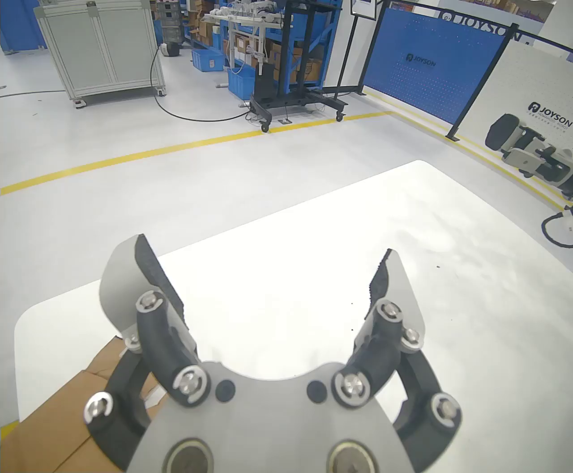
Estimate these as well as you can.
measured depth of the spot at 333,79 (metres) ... 2.80
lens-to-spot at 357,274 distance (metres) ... 0.36
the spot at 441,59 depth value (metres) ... 2.19
